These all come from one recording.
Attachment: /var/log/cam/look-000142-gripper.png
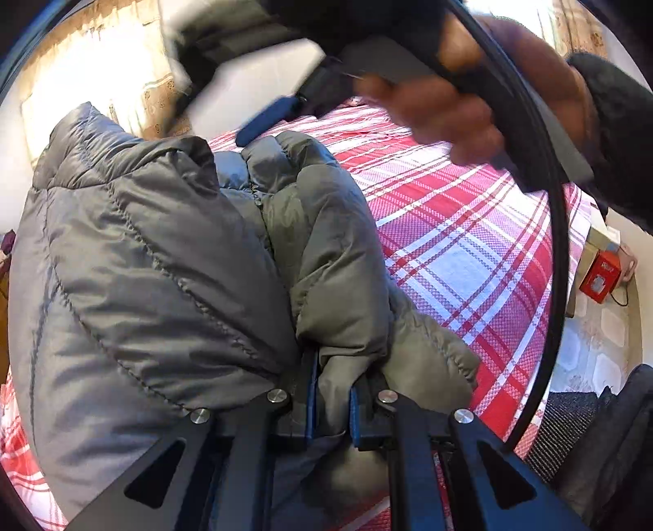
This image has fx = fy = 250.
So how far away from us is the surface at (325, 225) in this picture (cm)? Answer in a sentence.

The surface at (325, 225) appears at a camera distance of 12.0 cm.

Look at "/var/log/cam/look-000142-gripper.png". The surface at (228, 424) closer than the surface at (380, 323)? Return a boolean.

true

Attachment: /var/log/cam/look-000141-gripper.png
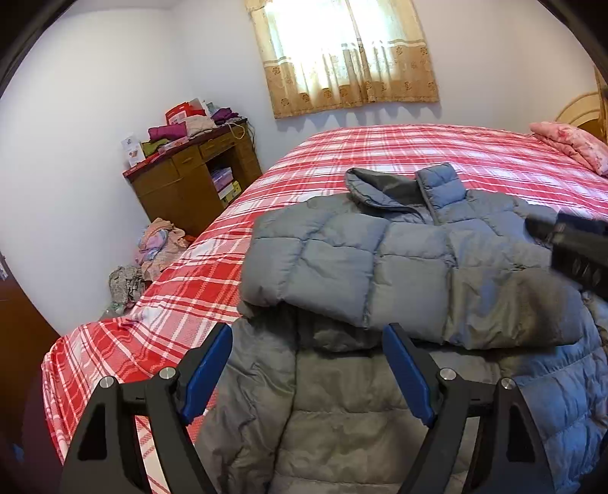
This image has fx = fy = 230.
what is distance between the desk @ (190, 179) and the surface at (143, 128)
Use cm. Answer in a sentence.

A straight line from the desk @ (190, 179) to the surface at (143, 128) would be 74.1 cm long.

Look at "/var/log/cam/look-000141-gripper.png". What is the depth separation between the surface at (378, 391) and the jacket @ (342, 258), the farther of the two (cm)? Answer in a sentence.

From the viewpoint, the jacket @ (342, 258) is farther than the surface at (378, 391) by approximately 5.7 cm.

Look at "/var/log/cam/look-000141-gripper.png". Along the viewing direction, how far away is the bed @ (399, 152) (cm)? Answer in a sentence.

The z-distance from the camera to the bed @ (399, 152) is 61.0 cm.

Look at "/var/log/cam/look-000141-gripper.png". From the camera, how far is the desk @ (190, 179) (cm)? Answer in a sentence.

Along the camera's viewing axis, the desk @ (190, 179) is 132.3 cm out.

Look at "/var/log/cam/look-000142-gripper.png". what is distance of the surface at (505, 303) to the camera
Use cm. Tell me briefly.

The surface at (505, 303) is at a depth of 15.5 cm.

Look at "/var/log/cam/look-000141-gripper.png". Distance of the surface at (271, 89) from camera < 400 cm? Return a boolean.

true

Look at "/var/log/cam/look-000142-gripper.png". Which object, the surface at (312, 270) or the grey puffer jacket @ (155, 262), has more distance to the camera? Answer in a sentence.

Between the surface at (312, 270) and the grey puffer jacket @ (155, 262), the more distant from the lens is the surface at (312, 270).

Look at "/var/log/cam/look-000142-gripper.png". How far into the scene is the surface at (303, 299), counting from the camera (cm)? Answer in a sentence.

The surface at (303, 299) appears at a camera distance of 11.3 cm.

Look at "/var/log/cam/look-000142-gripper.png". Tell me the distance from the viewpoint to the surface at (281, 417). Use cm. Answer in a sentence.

As far as I can tell, the surface at (281, 417) is 7.0 cm from the camera.

